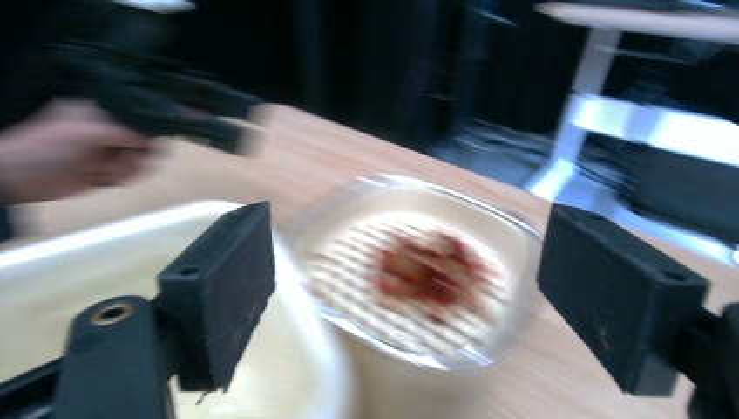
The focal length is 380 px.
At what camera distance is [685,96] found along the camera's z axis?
1.522m

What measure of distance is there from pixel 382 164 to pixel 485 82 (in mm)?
1473

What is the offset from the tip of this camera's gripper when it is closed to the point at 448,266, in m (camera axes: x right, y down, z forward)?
(0.039, 0.028, 0.115)

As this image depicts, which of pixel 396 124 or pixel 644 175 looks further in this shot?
pixel 396 124

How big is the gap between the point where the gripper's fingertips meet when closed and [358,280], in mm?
133

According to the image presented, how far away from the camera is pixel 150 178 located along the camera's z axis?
0.539 m

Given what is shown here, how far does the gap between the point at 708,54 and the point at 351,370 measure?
6.137 feet

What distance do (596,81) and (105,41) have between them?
1849mm

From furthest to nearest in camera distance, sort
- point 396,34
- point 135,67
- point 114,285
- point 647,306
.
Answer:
point 396,34 > point 135,67 > point 114,285 > point 647,306

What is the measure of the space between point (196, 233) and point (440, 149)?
5.826 feet

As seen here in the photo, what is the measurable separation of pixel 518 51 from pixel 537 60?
9.4 cm

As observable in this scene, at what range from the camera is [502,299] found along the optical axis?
22.5 cm

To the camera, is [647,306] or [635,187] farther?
[635,187]

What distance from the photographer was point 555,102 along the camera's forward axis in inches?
69.09

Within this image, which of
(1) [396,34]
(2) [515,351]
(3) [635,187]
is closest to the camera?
(2) [515,351]

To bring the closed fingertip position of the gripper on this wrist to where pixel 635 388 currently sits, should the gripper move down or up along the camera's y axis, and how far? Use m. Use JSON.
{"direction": "down", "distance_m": 0.028}

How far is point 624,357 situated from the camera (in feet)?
0.239

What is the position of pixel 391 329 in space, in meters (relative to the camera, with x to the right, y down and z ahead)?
(0.012, 0.066, 0.209)

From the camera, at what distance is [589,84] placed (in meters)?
1.647

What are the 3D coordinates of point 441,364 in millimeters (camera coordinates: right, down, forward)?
(37, 78, 192)

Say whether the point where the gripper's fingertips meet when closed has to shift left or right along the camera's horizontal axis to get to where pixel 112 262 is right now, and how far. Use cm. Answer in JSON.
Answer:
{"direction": "left", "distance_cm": 15.2}

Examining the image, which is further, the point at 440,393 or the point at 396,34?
the point at 396,34

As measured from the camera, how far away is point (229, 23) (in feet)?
4.082

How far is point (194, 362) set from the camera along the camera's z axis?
68mm

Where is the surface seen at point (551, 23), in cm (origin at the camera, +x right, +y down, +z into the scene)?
(78.4, -79.5, 161.4)

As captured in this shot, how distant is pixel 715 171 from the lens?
93.7 centimetres

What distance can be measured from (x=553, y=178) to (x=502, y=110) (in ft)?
1.411
